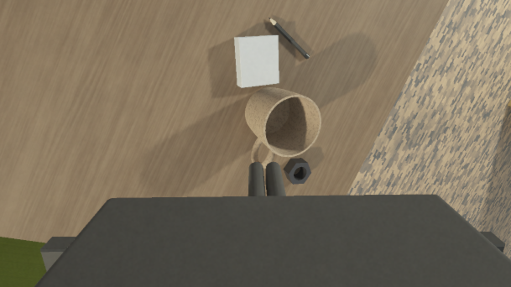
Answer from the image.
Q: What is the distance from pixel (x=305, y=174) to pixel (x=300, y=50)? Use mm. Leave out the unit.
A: 204
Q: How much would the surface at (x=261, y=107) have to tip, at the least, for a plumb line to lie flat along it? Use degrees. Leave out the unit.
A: 2
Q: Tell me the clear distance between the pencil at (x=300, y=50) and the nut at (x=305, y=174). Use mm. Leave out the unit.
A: 167
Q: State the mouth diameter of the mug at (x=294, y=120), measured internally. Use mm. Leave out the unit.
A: 80
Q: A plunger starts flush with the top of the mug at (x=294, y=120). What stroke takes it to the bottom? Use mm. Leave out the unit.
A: 79
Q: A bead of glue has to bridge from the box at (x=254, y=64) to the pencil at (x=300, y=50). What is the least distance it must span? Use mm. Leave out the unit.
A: 10
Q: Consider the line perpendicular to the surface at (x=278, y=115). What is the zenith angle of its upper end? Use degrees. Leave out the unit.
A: 0
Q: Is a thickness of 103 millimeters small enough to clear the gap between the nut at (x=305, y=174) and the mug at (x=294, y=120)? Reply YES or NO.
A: NO.
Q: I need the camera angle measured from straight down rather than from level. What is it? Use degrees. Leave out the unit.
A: 30
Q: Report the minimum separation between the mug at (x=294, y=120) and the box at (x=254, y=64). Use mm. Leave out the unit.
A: 6
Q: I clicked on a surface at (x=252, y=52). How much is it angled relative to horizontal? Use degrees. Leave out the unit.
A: 0
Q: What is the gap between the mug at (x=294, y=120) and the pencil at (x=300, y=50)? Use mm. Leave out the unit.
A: 61
